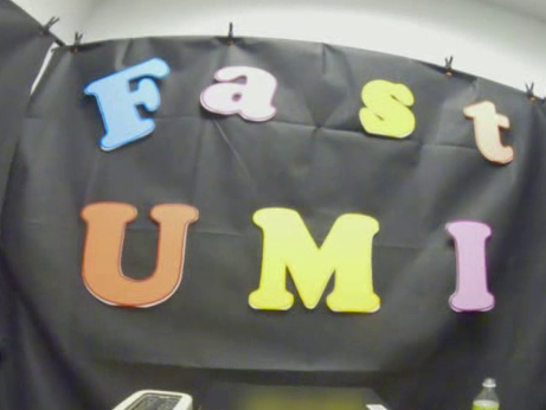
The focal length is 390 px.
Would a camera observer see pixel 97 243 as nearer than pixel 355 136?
Yes

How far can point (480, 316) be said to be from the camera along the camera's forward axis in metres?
0.968

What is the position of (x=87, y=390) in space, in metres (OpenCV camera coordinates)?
(-0.502, 0.515, 0.816)

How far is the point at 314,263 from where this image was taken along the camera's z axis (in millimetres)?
997

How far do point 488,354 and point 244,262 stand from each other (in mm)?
778

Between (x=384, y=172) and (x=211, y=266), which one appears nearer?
(x=211, y=266)

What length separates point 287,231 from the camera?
1.026 metres

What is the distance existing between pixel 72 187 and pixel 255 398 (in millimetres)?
830

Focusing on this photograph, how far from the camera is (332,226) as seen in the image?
1.041 meters

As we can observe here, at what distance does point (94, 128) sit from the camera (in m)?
1.086

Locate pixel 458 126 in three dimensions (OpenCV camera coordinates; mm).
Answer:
(609, -342, 1195)

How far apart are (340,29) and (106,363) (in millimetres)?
1471

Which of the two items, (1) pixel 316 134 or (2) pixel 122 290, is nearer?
(2) pixel 122 290

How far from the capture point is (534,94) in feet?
4.303

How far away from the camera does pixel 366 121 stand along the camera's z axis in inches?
45.90

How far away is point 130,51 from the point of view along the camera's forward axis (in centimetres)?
118.5

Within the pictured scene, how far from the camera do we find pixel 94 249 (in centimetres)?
95.7

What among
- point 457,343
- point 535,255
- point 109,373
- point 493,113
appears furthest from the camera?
point 493,113

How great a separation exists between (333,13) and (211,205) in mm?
1027

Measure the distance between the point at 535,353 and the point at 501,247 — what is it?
408 mm

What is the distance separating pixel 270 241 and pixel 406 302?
412 millimetres

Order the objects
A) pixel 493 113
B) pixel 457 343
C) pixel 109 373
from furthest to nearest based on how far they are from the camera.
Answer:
pixel 493 113 > pixel 457 343 > pixel 109 373

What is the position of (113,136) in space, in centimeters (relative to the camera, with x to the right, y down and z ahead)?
(-46.6, -25.5, 107.6)
